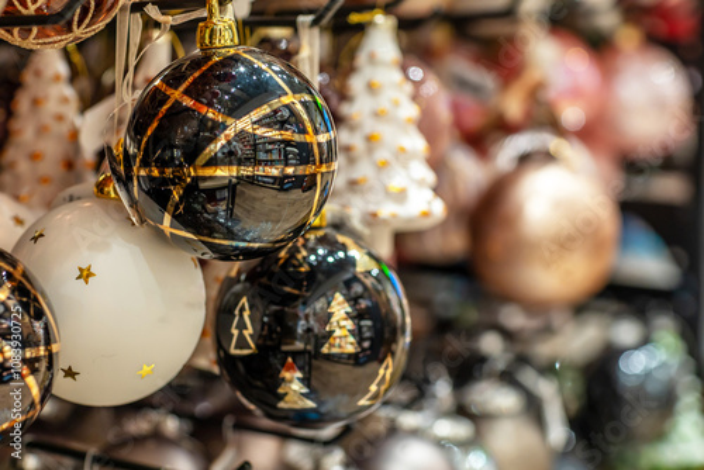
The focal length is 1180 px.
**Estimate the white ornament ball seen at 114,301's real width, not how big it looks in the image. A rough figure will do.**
roughly 8 centimeters

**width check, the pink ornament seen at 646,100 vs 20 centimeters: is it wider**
no

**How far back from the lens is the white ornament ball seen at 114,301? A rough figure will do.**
roughly 43 centimeters

